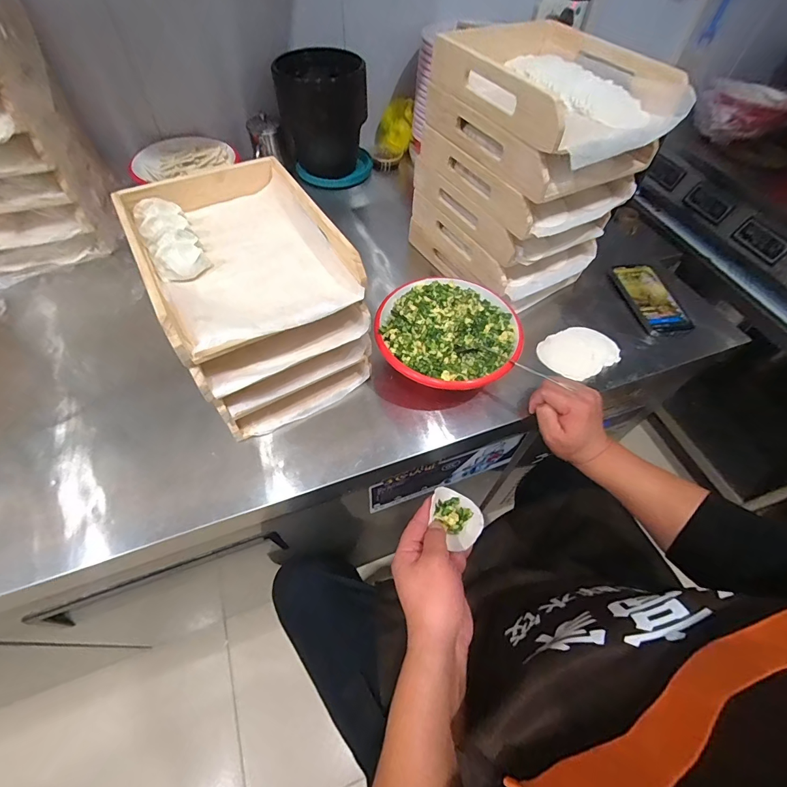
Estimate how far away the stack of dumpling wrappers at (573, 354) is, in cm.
59.3
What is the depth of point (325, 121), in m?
0.72
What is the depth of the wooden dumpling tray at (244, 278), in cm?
43.4
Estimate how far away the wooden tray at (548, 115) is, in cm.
48.9
